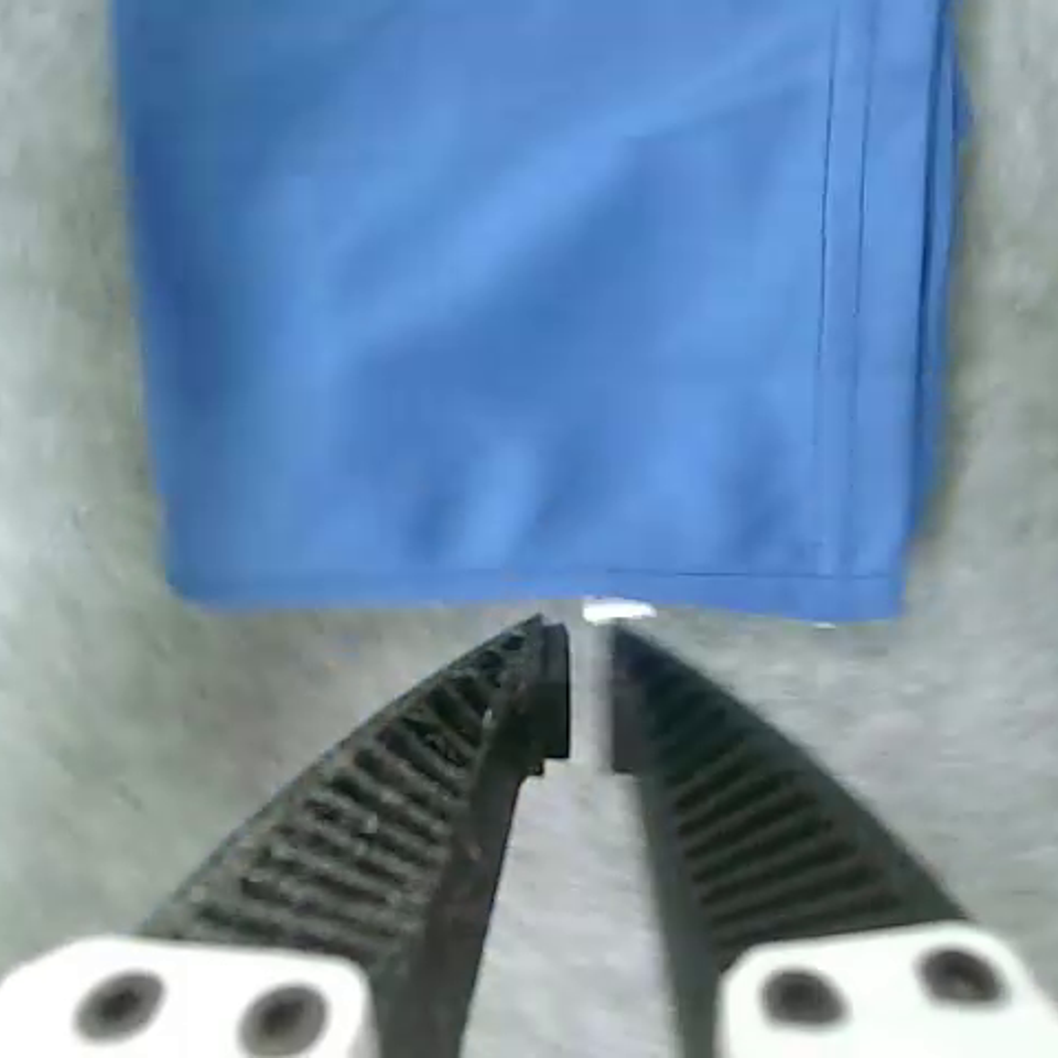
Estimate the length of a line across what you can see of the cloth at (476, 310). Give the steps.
Real size ~ 17.8 cm
Endpoints: (139, 310), (942, 310)
Size in the image = 942 - 139 = 803 px
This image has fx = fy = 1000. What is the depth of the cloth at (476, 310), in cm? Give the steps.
Depth = focal length * real size / size in the image = 1000 * 17.8 / 803 = 22.2 cm
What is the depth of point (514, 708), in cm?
11.8
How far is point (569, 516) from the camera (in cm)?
22.9
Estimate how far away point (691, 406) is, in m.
0.22
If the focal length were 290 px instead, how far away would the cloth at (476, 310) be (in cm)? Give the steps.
Depth = focal length * real size / size in the image = 290 * 17.8 / 803 = 6.4 cm
